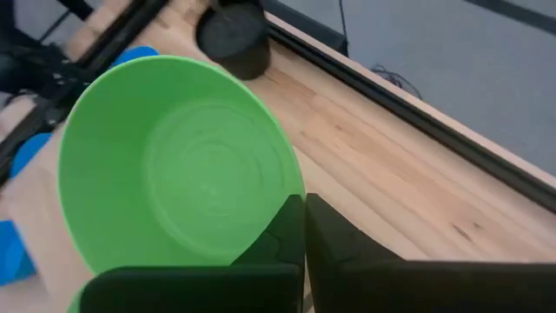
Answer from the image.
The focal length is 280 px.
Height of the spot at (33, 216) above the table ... 14.9 cm
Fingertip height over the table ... 31.4 cm
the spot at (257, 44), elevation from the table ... 8.4 cm
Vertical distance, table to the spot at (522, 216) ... 0.0 cm
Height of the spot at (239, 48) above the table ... 9.0 cm
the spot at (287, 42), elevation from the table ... 1.6 cm
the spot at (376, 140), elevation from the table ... 0.0 cm
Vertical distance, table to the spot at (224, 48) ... 8.5 cm
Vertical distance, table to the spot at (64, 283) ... 14.9 cm
